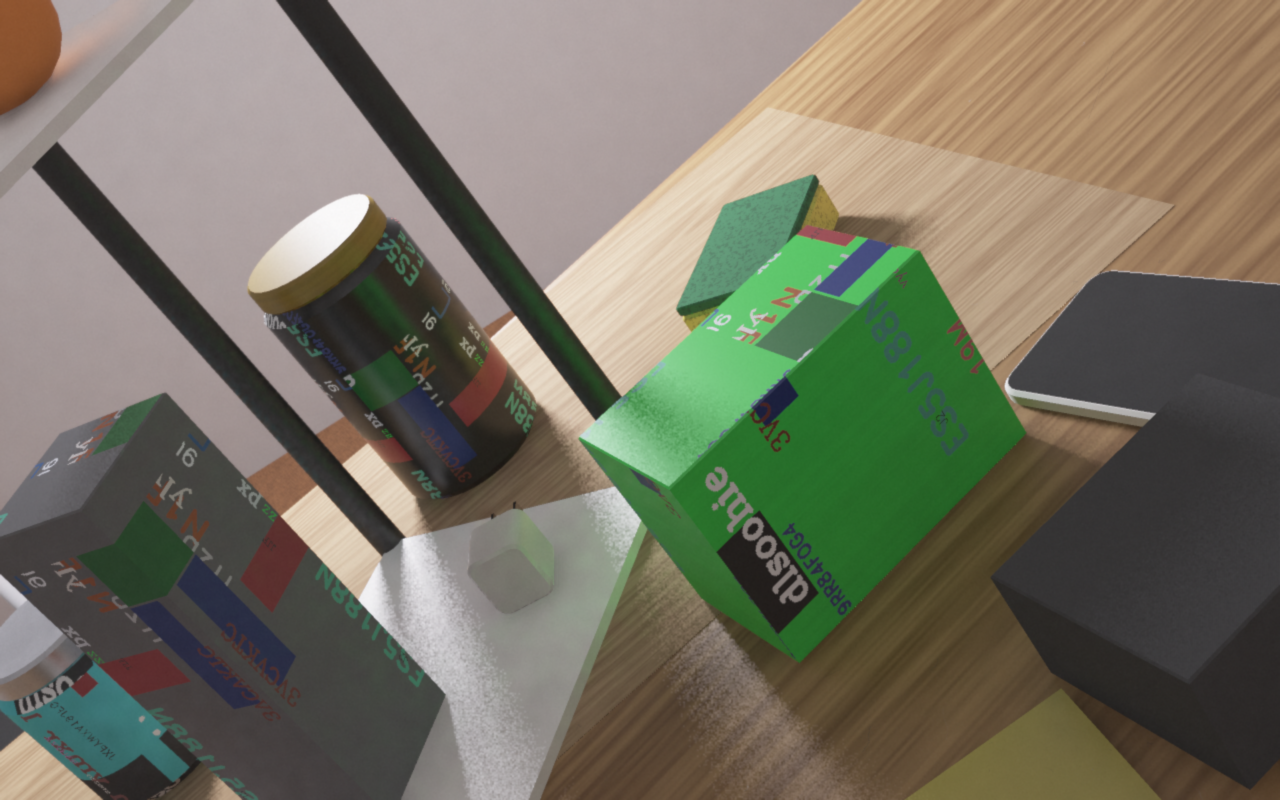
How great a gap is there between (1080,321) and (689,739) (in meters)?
0.236

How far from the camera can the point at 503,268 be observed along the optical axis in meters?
0.687

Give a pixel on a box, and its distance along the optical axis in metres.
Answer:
[1171,579], 0.471 metres

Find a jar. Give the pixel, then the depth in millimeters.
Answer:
[393, 348], 812 millimeters

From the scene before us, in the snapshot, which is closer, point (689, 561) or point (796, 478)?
point (796, 478)

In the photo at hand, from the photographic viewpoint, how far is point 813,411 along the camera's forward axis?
0.587m

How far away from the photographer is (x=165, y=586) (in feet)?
1.978

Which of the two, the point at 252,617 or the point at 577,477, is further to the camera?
the point at 577,477

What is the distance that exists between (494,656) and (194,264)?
103.35 inches

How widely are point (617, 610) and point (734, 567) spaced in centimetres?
12.9

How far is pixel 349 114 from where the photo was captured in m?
3.080

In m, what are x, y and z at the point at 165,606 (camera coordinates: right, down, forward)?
(-0.180, 0.078, 0.607)

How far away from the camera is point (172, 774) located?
79.0cm

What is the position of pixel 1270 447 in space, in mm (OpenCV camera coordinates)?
(193, 15, 489)

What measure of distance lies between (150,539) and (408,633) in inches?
7.73

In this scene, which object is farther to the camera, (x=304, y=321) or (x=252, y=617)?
(x=304, y=321)

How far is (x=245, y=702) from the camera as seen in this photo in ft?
2.093

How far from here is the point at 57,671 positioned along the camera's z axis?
2.480 feet

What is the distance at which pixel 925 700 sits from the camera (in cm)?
56.1
